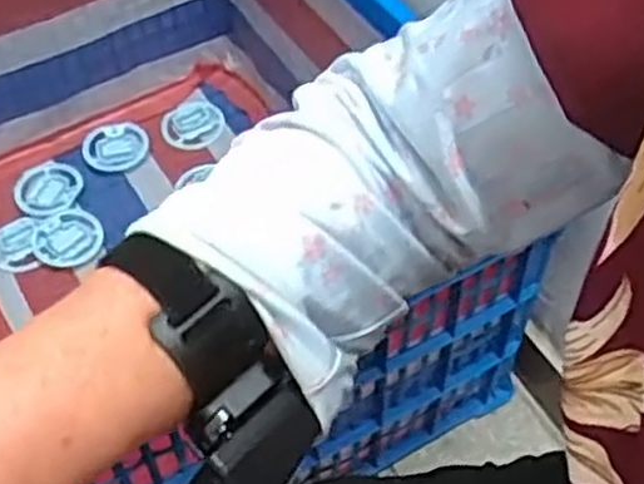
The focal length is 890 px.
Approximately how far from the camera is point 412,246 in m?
0.363

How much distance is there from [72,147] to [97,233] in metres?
0.203

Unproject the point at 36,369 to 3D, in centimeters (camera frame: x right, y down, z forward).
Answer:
(-9.3, 4.1, 28.8)

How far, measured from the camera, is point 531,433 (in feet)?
3.946

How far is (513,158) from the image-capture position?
32.9cm

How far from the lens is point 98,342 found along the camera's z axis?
29.6 cm

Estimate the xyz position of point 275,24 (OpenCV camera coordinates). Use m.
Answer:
(-0.071, -0.328, 1.352)

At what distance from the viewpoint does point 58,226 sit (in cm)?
140.5

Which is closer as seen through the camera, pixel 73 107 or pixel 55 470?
pixel 55 470

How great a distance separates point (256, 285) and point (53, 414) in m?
0.083

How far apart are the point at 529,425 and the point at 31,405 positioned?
40.05 inches

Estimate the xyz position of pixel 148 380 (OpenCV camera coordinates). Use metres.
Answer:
(-0.059, 0.047, 0.299)

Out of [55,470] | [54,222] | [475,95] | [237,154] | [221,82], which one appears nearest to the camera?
[55,470]

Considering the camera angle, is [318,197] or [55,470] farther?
[318,197]

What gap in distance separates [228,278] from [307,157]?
0.200 feet

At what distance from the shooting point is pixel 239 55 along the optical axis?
1.587 meters

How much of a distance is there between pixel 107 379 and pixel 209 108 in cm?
130.0

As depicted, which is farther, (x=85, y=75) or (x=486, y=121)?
(x=85, y=75)

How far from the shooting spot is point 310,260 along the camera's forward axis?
332mm

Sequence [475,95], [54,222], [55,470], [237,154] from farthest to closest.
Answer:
[54,222] → [237,154] → [475,95] → [55,470]

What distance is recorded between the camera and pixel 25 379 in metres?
0.285

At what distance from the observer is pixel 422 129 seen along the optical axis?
330 millimetres

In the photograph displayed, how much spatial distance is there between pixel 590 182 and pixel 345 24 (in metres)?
0.893
